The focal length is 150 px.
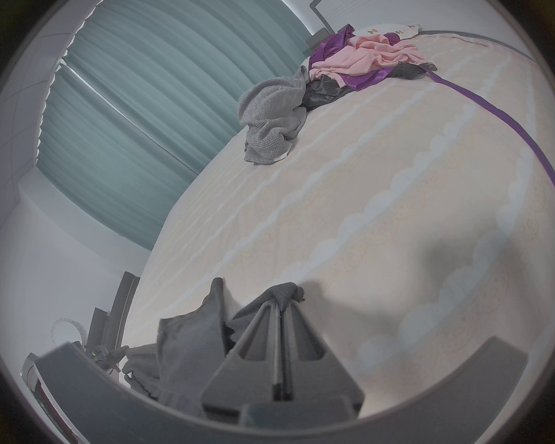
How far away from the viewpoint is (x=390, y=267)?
78 mm

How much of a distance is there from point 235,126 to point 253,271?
1462 millimetres

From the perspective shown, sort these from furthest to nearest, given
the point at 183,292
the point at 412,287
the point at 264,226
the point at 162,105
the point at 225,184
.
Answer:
the point at 162,105 → the point at 225,184 → the point at 183,292 → the point at 264,226 → the point at 412,287

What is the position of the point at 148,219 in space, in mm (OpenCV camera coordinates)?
(-1725, -39, 1672)

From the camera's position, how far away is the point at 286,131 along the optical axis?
0.812ft

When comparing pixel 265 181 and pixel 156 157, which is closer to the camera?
pixel 265 181

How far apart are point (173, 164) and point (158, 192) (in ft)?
1.376

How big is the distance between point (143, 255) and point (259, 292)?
9.036ft

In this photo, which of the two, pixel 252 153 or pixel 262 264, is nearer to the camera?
pixel 262 264

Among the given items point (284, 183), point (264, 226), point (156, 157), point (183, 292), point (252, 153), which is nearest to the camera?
point (264, 226)

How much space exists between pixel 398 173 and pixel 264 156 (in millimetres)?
206

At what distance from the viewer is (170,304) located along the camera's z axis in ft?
0.796

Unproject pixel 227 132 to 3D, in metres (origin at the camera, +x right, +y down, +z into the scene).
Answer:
(-0.457, -0.818, 1.255)

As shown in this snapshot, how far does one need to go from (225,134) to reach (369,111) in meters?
1.407

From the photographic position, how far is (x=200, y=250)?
267mm

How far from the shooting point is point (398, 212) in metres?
0.090

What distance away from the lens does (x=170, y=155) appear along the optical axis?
49.59 inches

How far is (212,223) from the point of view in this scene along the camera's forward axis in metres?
0.294

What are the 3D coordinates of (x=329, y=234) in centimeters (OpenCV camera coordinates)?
(4.1, 1.0, 11.9)

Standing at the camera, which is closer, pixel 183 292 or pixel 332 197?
pixel 332 197

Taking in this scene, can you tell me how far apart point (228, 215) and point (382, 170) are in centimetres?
23.3

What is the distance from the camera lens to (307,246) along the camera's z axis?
5.00 inches

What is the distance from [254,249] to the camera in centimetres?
16.8
